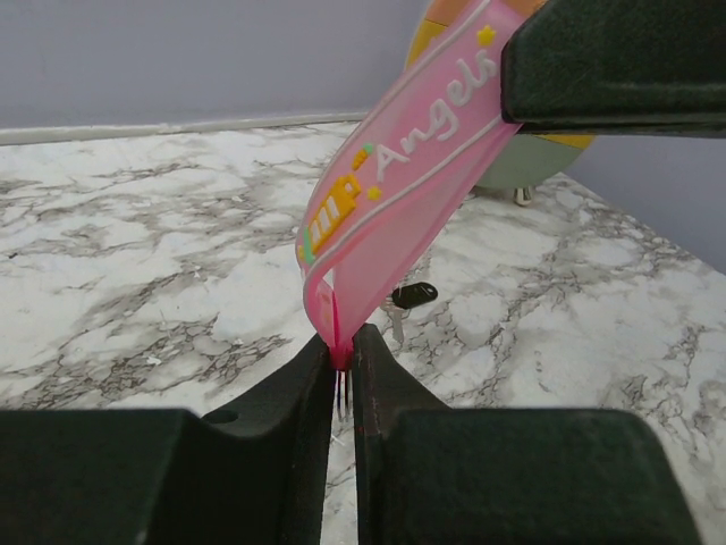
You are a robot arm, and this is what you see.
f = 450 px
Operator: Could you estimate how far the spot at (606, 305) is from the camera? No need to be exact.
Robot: The spot at (606, 305) appears at a camera distance of 452 mm.
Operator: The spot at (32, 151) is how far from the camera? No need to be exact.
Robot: The image puts the spot at (32, 151) at a depth of 424 mm.
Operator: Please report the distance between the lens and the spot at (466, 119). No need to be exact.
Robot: The spot at (466, 119) has a depth from the camera of 75 mm.
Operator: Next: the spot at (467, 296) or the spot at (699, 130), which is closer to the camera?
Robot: When the spot at (467, 296) and the spot at (699, 130) are compared by distance to the camera, the closer is the spot at (699, 130).
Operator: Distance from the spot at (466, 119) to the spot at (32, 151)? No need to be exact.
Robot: As the crow flies, the spot at (32, 151) to the spot at (466, 119) is 496 mm.
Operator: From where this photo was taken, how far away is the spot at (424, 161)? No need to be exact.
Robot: In camera coordinates, the spot at (424, 161) has a depth of 81 mm.
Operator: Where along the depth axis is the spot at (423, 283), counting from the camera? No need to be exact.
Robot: Measured from the camera, the spot at (423, 283) is 405 mm away.
